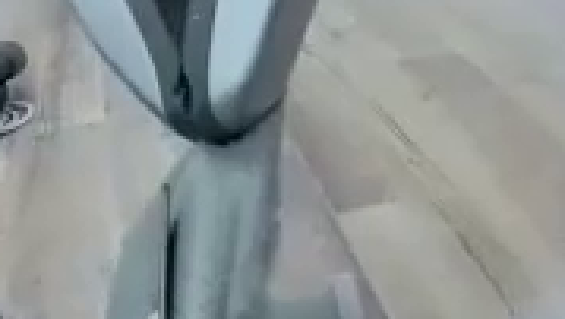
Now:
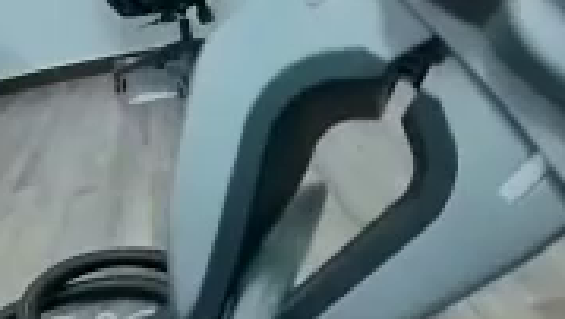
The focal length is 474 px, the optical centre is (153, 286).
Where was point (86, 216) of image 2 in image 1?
out of view
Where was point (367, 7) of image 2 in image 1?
moved
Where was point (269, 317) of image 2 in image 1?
moved
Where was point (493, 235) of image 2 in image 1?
moved
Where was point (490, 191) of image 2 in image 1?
moved
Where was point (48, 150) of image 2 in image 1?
out of view
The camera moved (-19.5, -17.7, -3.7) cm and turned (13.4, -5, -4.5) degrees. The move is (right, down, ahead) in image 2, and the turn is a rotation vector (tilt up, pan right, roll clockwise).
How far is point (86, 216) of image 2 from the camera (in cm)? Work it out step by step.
In image 1: out of view, so can't triangulate
Estimated depth ≈ 113.1 cm
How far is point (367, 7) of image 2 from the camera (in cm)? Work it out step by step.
In image 1: it moved, so can't triangulate
Estimated depth ≈ 9.9 cm
